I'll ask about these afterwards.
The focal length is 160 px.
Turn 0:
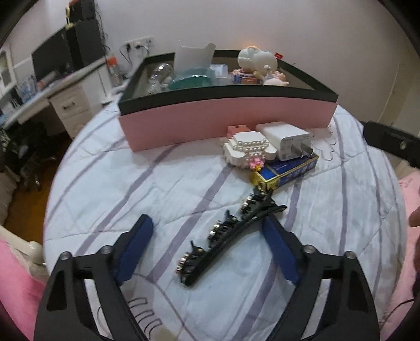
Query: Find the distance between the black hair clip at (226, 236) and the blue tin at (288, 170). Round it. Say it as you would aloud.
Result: eight centimetres
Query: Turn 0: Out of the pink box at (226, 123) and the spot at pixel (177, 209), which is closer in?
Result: the spot at pixel (177, 209)
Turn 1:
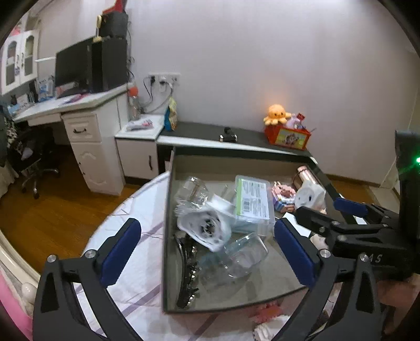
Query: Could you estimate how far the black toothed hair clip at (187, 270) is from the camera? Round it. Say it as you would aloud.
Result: fifteen centimetres
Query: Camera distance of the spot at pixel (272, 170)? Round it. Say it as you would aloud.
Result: thirty centimetres
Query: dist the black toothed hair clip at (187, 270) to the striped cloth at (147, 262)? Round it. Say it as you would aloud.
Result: five centimetres
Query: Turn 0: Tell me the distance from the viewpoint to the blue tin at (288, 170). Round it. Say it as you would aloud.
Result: thirteen centimetres
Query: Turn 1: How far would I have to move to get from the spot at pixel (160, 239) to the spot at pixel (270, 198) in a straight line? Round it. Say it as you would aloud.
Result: sixteen centimetres
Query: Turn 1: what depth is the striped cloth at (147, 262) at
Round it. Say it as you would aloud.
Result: sixteen centimetres
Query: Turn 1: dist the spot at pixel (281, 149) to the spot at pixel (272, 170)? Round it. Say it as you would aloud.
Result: ninety-one centimetres
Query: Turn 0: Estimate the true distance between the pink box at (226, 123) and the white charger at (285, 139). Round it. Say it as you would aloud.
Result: six centimetres
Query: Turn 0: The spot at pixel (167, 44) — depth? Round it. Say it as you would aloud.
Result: ninety-four centimetres
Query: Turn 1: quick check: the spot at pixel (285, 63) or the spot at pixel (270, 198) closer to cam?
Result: the spot at pixel (270, 198)
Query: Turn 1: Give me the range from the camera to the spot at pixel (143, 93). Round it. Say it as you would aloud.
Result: one hundred eleven centimetres
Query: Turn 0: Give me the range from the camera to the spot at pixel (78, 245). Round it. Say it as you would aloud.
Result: nine centimetres
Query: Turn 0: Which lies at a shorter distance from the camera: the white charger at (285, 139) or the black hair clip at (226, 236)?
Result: the black hair clip
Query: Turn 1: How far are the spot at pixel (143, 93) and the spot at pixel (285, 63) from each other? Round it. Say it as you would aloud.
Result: one hundred thirteen centimetres
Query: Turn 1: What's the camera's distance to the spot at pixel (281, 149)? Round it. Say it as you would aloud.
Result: one hundred nine centimetres
